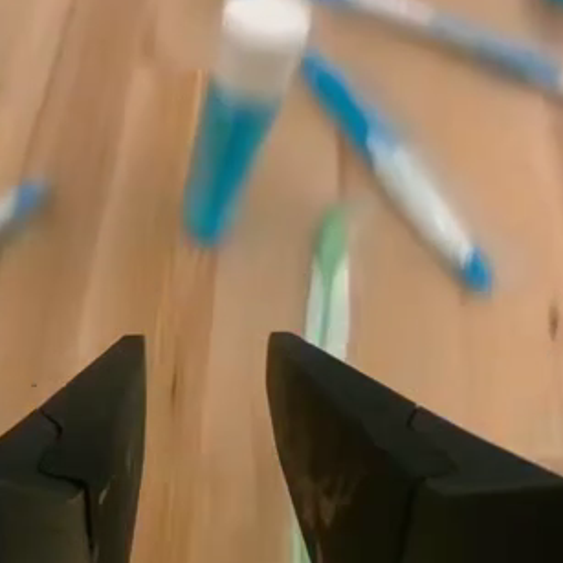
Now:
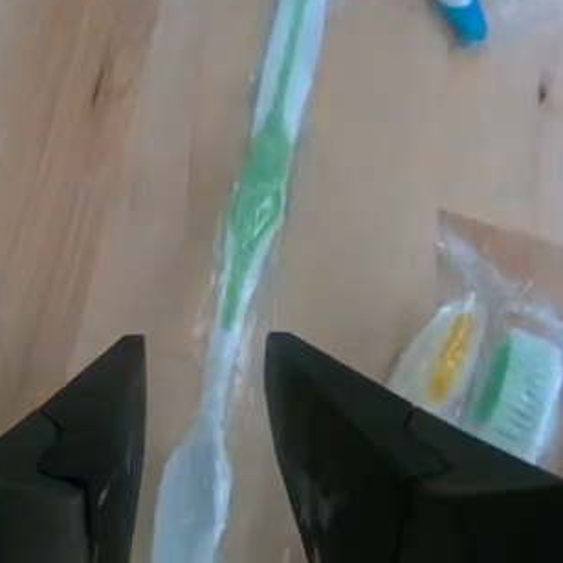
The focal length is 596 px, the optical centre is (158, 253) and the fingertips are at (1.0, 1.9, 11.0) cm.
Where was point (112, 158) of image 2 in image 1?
[192, 453]
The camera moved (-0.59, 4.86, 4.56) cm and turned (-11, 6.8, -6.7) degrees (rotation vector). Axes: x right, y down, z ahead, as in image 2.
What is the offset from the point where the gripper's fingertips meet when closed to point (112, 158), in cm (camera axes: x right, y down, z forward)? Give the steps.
In image 1: (192, 453)
Lens distortion: small
Without the rotation = (192, 453) rotated by (11, -6.8, 6.7) degrees = (105, 331)
Disparity in y = 331 - 158 = 173 px
Pixels from centre = 331 - 253 = 78 px
Depth = (focal length * move down - pixels from centre * move ahead) / disparity = (596 * 4.86 - 78 * 4.56) / 173 = (2896.56 - 355.68) / 173 = 2540.88 / 173 = 14.7 cm
Right of the camera = (x - centre x) * depth / focal length = (112 - 158) * 14.7 / 596 = -1.1 cm
Down from the camera = (y - centre y) * depth / focal length = (158 - 253) * 14.7 / 596 = -2.3 cm
From the fingertips = (right, down, depth) - fingertips = (-1.1, -2.3, 14.7) - (1.0, 1.9, 11.0) = (-2.1, -4.2, 3.7) cm
Would closing now pinch that exact spot? no
